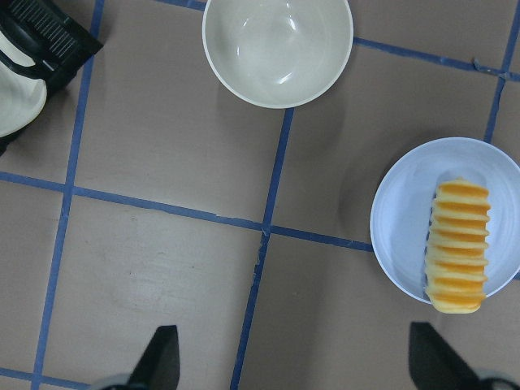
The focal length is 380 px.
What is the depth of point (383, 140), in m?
0.455
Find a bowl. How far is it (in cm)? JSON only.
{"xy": [277, 52], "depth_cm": 43.3}
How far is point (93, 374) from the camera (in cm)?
46.5
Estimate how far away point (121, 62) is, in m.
0.436
